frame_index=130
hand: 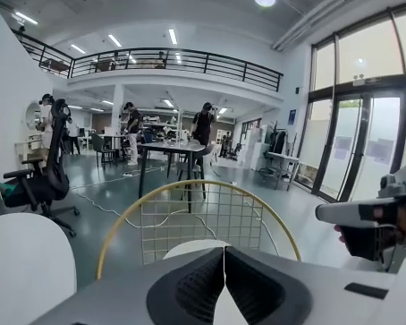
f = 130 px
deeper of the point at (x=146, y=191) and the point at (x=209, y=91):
The point at (x=209, y=91).
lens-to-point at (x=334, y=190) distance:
6.5ft.
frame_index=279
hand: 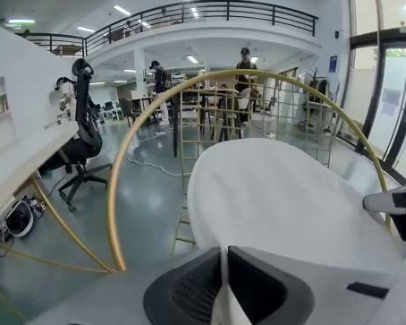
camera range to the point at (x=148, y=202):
3.1ft.
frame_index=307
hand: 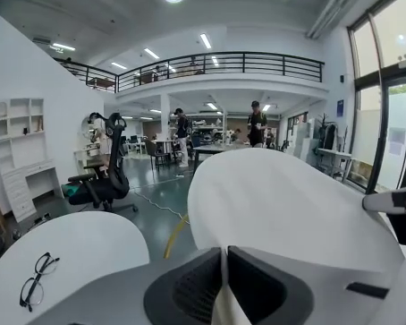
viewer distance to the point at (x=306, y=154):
11.3ft.
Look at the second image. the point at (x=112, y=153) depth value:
6.3ft.
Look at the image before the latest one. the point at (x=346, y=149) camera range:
6.4ft.
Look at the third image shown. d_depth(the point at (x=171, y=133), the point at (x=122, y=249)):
14.2ft.
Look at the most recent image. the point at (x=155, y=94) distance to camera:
14.3ft.
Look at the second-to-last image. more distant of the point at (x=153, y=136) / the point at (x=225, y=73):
The point at (x=153, y=136).
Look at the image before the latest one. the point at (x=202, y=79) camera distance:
0.9ft.
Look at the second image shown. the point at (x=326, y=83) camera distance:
7.3ft.
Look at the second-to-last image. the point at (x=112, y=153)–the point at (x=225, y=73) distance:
7.1ft.
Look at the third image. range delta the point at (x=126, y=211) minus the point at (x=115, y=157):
1.1ft.
